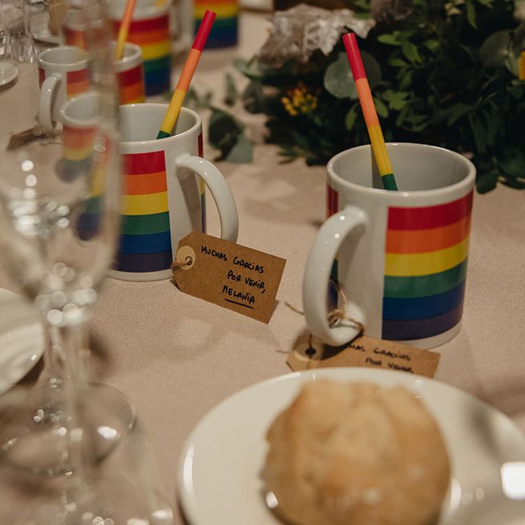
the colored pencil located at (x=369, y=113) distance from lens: 25.4 in
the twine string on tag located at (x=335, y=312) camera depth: 24.1 in
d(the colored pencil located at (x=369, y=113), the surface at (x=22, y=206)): 8.8 in
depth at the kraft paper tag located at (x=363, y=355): 23.9 in
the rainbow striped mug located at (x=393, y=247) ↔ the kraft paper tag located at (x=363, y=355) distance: 2.3 in
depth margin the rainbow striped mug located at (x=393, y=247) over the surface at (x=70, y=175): 3.4 in
